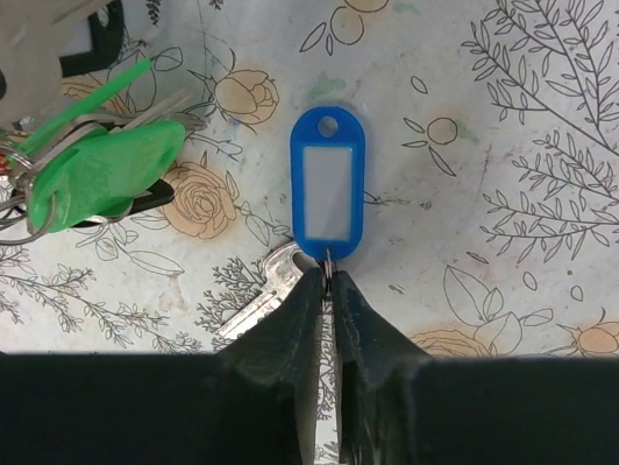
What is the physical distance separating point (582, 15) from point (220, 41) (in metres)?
0.095

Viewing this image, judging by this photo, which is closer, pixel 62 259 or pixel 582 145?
pixel 582 145

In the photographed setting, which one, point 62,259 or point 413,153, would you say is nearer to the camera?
point 413,153

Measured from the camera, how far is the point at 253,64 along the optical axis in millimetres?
129

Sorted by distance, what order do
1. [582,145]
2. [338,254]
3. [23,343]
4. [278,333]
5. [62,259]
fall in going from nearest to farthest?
[278,333], [582,145], [338,254], [62,259], [23,343]

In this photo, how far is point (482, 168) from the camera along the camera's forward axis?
0.425 ft

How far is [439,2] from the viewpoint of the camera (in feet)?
0.373

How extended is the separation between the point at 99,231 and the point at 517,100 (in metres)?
0.141

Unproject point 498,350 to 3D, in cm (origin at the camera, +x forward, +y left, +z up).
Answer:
(15.5, -6.5, -4.1)

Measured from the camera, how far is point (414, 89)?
0.124 meters

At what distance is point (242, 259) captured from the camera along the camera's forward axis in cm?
15.7

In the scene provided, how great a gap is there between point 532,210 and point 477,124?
0.031m

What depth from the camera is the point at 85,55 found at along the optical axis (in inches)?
4.45

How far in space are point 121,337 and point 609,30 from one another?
19.0 centimetres

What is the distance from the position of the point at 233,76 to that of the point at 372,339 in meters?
0.085

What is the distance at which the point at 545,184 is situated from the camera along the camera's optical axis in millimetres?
128

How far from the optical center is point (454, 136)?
0.417ft

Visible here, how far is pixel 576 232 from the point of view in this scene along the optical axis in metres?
0.132

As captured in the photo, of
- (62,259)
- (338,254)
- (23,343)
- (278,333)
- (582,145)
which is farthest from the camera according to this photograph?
(23,343)

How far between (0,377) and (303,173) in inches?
4.25

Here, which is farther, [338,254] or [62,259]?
[62,259]

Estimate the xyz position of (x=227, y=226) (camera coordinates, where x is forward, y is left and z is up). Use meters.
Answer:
(0.153, 0.027, 0.002)

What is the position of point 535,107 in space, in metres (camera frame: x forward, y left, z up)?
(0.120, -0.061, 0.034)
